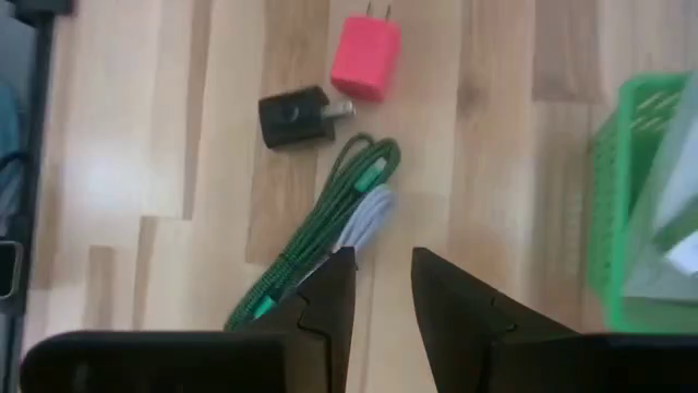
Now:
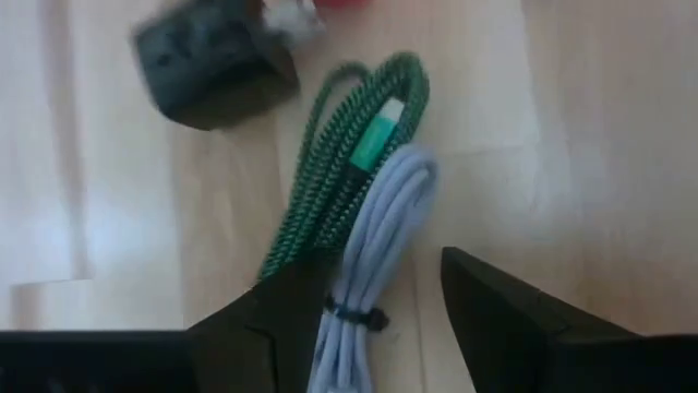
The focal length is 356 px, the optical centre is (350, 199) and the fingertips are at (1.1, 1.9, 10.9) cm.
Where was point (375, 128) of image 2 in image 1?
[370, 172]
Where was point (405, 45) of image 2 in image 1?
[394, 129]
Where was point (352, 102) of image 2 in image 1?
[360, 157]
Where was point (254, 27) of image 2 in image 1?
[321, 115]
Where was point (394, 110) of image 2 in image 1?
[381, 164]
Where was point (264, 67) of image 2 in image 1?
[321, 134]
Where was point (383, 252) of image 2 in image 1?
[360, 235]
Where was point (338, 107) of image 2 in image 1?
[353, 156]
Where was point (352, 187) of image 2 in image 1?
[353, 197]
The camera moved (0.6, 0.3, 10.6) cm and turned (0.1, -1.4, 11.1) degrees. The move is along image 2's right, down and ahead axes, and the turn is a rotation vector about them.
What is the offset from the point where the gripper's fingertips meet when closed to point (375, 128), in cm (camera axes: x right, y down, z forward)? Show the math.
In image 1: (370, 172)
Lens distortion: small
With the camera's turn undone = (370, 172) rotated by (-0.1, 1.4, -11.1) degrees = (373, 168)
Parallax in y = 168 - 128 = 40 px
Pixels from centre = 168 - 199 = -31 px
Depth = (focal length * move down - pixels from centre * move ahead) / parallax = (356 * 0.3 - (-31) * 10.6) / 40 = (106.8 - (-328.6)) / 40 = 435.4 / 40 = 10.9 cm
Right of the camera = (x - centre x) * depth / focal length = (375 - 350) * 10.9 / 356 = 0.8 cm
Down from the camera = (y - centre y) * depth / focal length = (128 - 199) * 10.9 / 356 = -2.2 cm
Offset = (right, down, depth) - fingertips = (0.8, -2.2, 10.9) - (1.1, 1.9, 10.9) = (-0.3, -4.1, 0.0) cm
Would closing now pinch that exact spot? no
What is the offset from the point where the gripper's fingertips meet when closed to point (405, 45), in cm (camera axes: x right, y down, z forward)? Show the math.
In image 1: (394, 129)
Lens distortion: small
With the camera's turn undone = (394, 129) rotated by (-0.1, 1.4, -11.1) degrees = (388, 121)
Parallax in y = 121 - 45 = 76 px
Pixels from centre = 121 - 199 = -78 px
Depth = (focal length * move down - pixels from centre * move ahead) / parallax = (356 * 0.3 - (-78) * 10.6) / 76 = (106.8 - (-826.8)) / 76 = 933.6 / 76 = 12.3 cm
Right of the camera = (x - centre x) * depth / focal length = (405 - 350) * 12.3 / 356 = 1.9 cm
Down from the camera = (y - centre y) * depth / focal length = (45 - 199) * 12.3 / 356 = -5.3 cm
Offset = (right, down, depth) - fingertips = (1.9, -5.3, 12.3) - (1.1, 1.9, 10.9) = (0.8, -7.2, 1.4) cm
Would closing now pinch that exact spot? no
